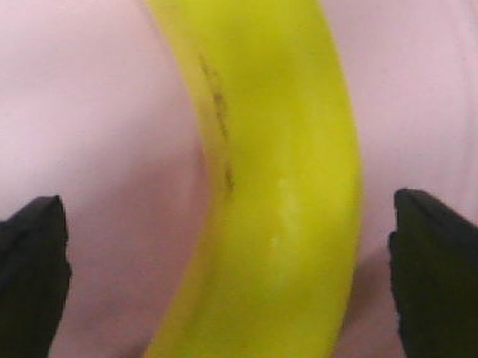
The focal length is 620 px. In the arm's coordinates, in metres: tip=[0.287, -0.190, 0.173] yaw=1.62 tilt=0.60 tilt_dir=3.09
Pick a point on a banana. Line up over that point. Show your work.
Banana: at (242, 343)
Where the gripper would land: (219, 264)
Gap right in the image: about 0.005 m
Gap up in the image: about -0.014 m
Image right, in the arm's axes = (cos(yaw), sin(yaw)) = (cos(1.62), sin(1.62)) = (-0.049, 0.999)
Image up, in the arm's axes = (-sin(yaw), cos(yaw)) = (-0.999, -0.049)
Move = gap right * image right + gap up * image up = 0.005 * (-0.049, 0.999) + (-0.014) * (-0.999, -0.049) = (0.014, 0.006) m
New position = tip + move = (0.287, -0.190) + (0.014, 0.006) = (0.301, -0.184) m
Distance to move = sqrt(0.014^2 + 0.006^2) = 0.015 m
Already lined up (within 0.02 m)? 0.015 < 0.02, so yes
